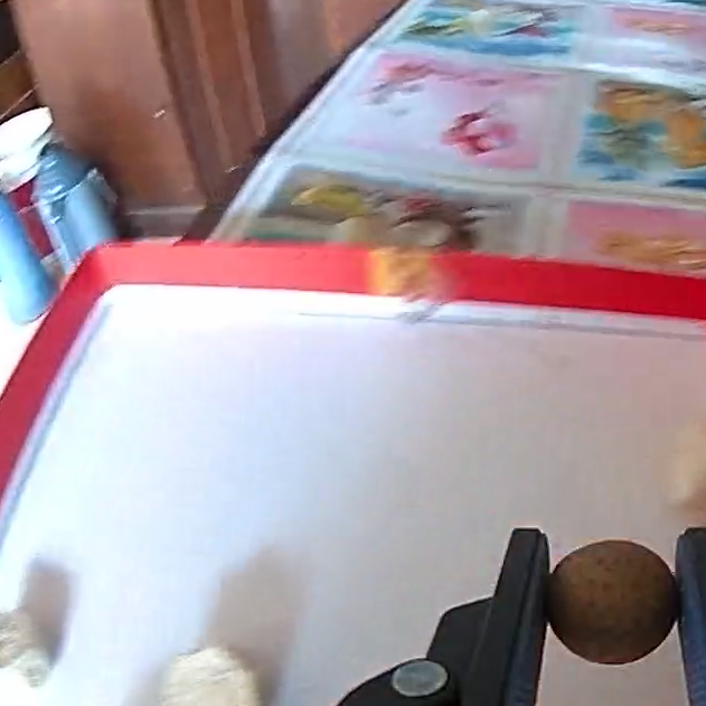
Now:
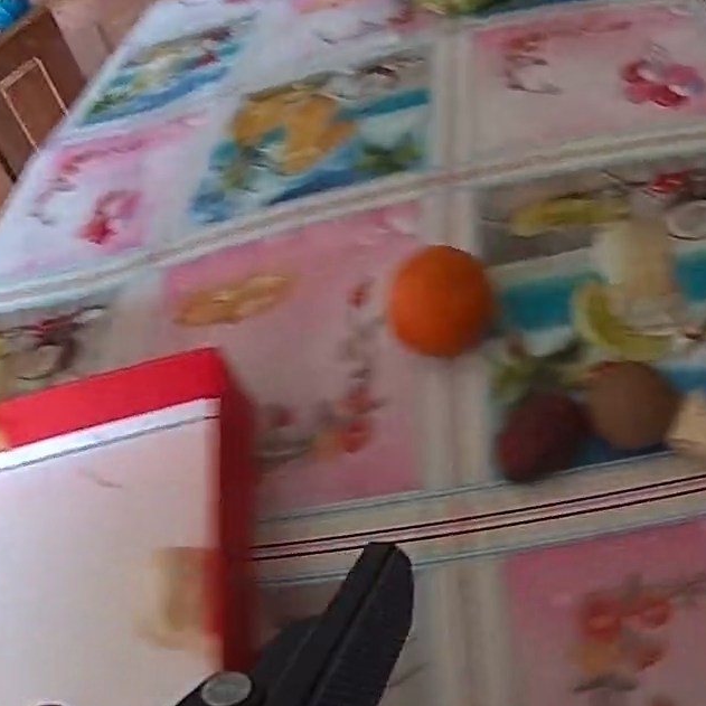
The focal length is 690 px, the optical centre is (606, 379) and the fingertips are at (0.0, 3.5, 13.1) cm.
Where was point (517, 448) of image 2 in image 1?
out of view
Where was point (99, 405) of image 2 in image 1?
[580, 293]
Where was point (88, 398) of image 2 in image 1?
[575, 284]
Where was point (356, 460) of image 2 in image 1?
out of view
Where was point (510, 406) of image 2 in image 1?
out of view
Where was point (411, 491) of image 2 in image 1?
out of view
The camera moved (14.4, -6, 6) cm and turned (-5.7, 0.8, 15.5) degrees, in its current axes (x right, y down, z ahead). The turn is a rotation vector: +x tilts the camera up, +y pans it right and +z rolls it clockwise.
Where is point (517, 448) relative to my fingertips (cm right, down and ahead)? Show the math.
Match in image 1: out of view, so can't triangulate
Estimated depth ≈ 17.7 cm
Right of the camera = (x − centre x) × depth ÷ focal length = (517 − 606) × 17.7 ÷ 690 = -2.3 cm
Down from the camera = (y − centre y) × depth ÷ focal length = (448 − 379) × 17.7 ÷ 690 = 1.8 cm
From the fingertips = (right, down, depth) − fingertips = (-2.3, 1.8, 17.7) − (0.0, 3.5, 13.1) = (-2.3, -1.7, 4.6) cm
If I closed now, would that point be between the fingertips? no
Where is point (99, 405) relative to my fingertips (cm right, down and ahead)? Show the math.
Match in image 1: (580, 293)
Lens distortion: too large to triangulate
Estimated depth ≈ 18.5 cm
Right of the camera ≈ -17.0 cm
Down from the camera ≈ 0.9 cm
From the fingertips = (right, down, depth) − fingertips = (-17.0, 0.9, 18.5) − (0.0, 3.5, 13.1) = (-17.0, -2.6, 5.4) cm
If I closed now, would that point be between the fingertips? no
